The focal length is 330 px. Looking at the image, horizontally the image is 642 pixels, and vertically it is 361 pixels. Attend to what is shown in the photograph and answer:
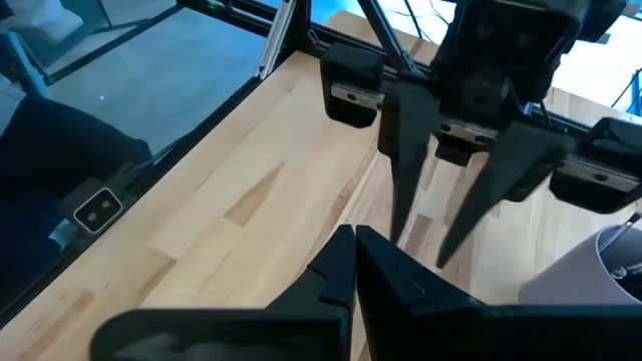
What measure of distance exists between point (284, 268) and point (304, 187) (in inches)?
4.47

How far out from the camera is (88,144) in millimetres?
698

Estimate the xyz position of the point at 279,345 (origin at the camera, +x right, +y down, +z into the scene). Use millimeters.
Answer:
(-5, 18, 35)

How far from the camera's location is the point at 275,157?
459 mm

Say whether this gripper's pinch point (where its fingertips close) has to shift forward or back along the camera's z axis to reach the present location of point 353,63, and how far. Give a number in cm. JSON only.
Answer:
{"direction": "forward", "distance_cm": 7.4}

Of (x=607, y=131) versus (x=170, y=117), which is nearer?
(x=607, y=131)

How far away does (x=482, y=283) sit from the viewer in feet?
1.25

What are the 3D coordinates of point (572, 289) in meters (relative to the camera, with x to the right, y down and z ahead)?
(0.224, 0.100, 0.296)

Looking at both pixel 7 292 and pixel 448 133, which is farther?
pixel 7 292

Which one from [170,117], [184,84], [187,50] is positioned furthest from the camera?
[187,50]

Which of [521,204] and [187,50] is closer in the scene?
[521,204]

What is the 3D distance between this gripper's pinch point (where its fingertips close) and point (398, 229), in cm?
5.2

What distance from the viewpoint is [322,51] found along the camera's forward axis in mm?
585

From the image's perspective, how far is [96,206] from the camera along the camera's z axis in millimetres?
349

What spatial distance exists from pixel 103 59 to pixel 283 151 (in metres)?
1.88

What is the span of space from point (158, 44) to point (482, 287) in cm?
213.5

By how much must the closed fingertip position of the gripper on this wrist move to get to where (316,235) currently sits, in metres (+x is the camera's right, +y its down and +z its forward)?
(-0.024, 0.048, 0.287)

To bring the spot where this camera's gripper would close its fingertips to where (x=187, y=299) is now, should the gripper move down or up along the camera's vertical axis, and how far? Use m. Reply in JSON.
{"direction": "down", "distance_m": 0.107}

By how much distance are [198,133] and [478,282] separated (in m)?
0.42

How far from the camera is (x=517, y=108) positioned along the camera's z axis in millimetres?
173

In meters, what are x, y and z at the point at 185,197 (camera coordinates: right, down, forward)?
(-0.180, 0.021, 0.410)

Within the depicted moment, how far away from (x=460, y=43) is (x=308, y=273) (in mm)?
157

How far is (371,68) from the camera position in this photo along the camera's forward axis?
0.600ft

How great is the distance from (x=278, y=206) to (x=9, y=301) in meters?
0.28

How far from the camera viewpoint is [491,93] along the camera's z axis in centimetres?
17.1

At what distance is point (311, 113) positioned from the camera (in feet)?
1.69

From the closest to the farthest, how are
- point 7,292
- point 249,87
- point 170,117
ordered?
point 7,292 < point 249,87 < point 170,117
